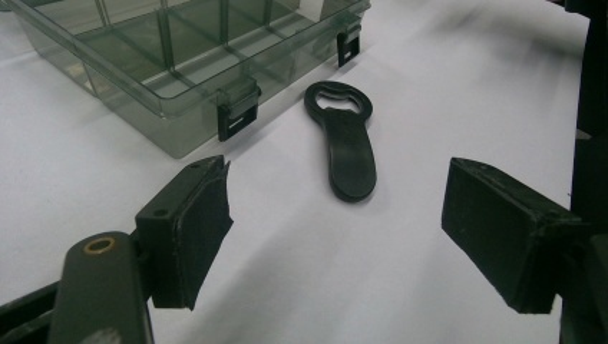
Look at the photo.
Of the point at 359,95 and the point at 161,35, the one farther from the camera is the point at 359,95.
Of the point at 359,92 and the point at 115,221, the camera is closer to the point at 115,221.
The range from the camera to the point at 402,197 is 17.6 centimetres.
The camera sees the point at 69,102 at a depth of 17.2 centimetres.
